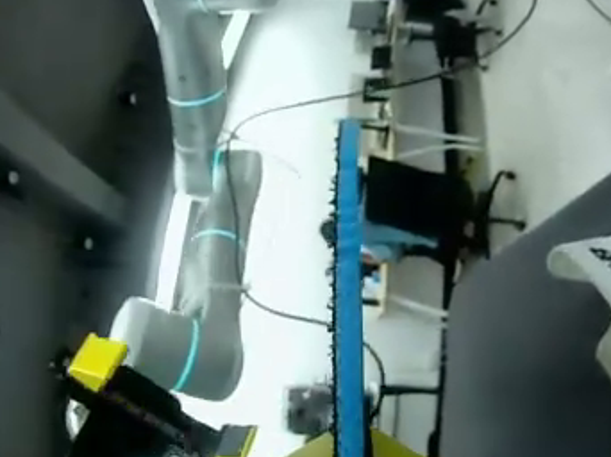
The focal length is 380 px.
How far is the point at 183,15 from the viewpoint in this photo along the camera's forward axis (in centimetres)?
42.7

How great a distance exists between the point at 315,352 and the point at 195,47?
9.322 ft

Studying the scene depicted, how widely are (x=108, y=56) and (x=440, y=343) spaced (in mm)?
4047

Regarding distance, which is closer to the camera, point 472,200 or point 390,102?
point 472,200

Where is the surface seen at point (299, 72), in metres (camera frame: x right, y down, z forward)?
(-0.110, -1.737, 3.937)

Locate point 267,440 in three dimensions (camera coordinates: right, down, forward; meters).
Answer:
(-0.370, 1.751, 2.804)

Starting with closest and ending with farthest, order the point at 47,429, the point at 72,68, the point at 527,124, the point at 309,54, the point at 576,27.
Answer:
the point at 576,27 < the point at 527,124 < the point at 47,429 < the point at 72,68 < the point at 309,54

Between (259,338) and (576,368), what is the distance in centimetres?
298.2

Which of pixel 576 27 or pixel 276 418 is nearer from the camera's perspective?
pixel 576 27

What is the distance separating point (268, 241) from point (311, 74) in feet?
6.331

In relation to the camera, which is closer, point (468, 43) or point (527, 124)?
point (527, 124)

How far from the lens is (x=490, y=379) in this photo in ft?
1.772

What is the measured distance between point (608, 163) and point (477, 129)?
5.934 ft

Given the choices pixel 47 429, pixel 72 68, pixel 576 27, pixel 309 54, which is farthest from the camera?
pixel 309 54

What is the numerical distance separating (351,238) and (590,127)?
1786mm

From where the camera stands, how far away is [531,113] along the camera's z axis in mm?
1897

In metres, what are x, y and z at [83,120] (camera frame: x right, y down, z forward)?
(-1.956, -1.011, 2.810)

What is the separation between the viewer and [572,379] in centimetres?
31.2

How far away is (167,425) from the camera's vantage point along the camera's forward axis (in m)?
0.225

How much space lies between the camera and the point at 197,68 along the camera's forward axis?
50.1 cm

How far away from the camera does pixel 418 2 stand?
2.671 meters

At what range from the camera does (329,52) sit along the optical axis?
3.988m

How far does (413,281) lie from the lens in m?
3.084
